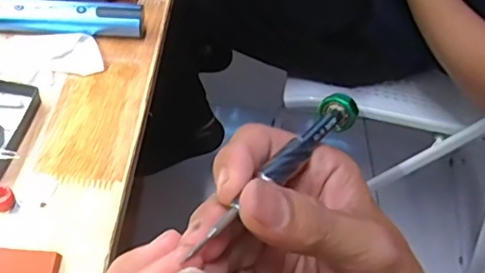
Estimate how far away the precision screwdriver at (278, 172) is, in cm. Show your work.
Edges: (183, 263), (350, 96)
Real size across the view ≈ 9.2 cm
Apparent size = sqrt((350 - 183)^2 + (263 - 96)^2) = 236 px
Focal length ≈ 540 px
Depth = focal length * real size / apparent size = 540 * 9.2 / 236 = 21.1 cm
